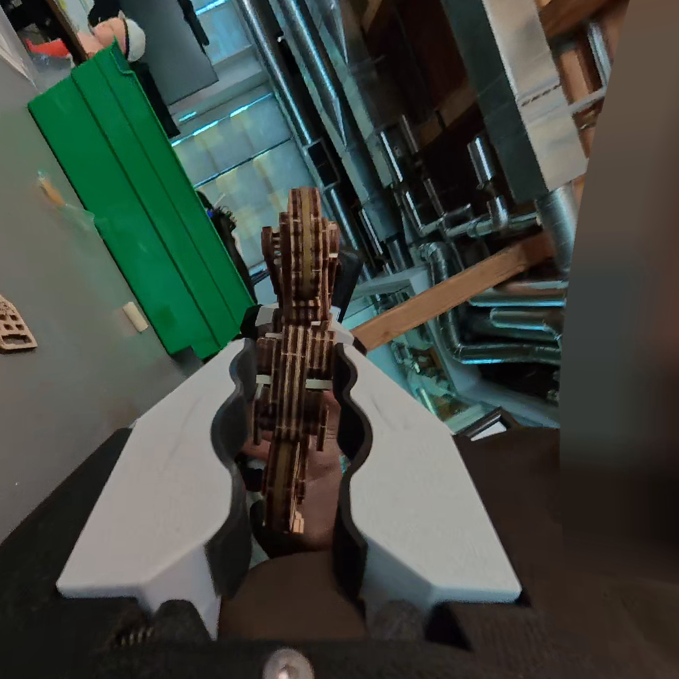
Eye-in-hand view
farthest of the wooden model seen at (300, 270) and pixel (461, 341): pixel (461, 341)
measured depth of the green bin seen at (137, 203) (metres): 0.41
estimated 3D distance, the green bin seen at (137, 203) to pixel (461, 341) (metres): 3.96
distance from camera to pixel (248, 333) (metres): 0.30
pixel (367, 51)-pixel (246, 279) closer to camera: pixel (246, 279)
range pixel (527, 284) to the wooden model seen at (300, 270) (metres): 3.11
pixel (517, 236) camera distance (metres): 3.57
